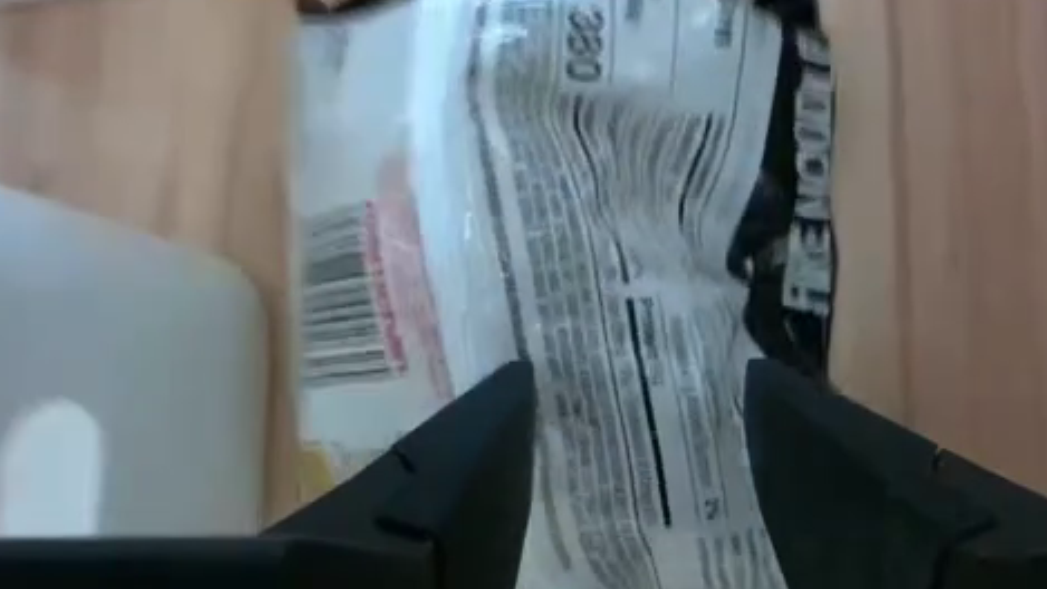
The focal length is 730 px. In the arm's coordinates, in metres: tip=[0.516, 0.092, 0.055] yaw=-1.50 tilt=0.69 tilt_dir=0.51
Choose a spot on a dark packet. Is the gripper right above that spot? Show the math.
Dark packet: pixel (597, 215)
Going straight down, the gripper lands at: (642, 397)
Offset right in the picture ≈ -0.005 m
Offset up in the picture ≈ 0.027 m
Picture right, in the arm's axes = (cos(yaw), sin(yaw)) = (cos(-1.50), sin(-1.50)) = (0.071, -0.997)
Picture up, in the arm's axes = (-sin(yaw), cos(yaw)) = (0.997, 0.071)
Move = offset right · picture right + offset up · picture up = -0.005 · (0.071, -0.997) + 0.027 · (0.997, 0.071) = (0.027, 0.007) m
Goal = tip + move = (0.516, 0.092) + (0.027, 0.007) = (0.543, 0.099) m
Distance to move = √(0.027² + 0.007²) = 0.028 m
Lined up (within 0.02 m)? 0.028 ≥ 0.02, so no
